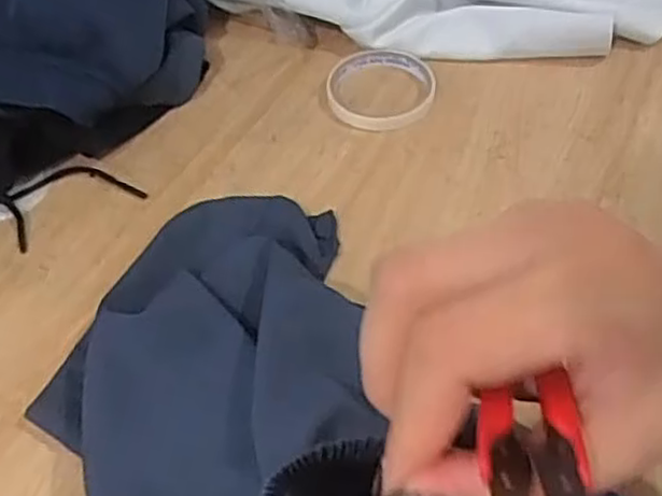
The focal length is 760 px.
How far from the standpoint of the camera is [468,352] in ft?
0.56

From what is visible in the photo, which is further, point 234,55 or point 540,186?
point 234,55

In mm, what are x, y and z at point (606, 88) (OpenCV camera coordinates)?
(229, -133, 604)

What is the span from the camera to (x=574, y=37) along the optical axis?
2.019ft

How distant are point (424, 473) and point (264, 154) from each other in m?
0.43

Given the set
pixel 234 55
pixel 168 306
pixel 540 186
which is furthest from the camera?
pixel 234 55

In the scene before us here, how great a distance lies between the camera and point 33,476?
44.2 centimetres

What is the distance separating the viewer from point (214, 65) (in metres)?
0.66

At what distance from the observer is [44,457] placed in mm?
447

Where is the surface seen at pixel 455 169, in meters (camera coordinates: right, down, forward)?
(0.096, -0.061, 0.564)

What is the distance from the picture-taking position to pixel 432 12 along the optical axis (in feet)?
2.12

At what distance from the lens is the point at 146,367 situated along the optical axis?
427 mm

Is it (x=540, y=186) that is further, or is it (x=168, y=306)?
(x=540, y=186)

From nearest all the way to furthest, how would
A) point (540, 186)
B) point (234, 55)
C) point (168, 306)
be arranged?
1. point (168, 306)
2. point (540, 186)
3. point (234, 55)

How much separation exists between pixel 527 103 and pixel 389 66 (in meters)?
0.12

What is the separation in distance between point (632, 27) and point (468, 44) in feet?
0.48

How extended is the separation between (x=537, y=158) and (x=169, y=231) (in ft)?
0.91

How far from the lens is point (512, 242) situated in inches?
7.06

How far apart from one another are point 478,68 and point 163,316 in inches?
13.55

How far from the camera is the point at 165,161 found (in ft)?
1.92

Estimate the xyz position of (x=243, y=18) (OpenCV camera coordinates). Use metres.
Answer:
(-0.078, -0.210, 0.677)

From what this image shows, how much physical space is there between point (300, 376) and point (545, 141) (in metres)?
0.30
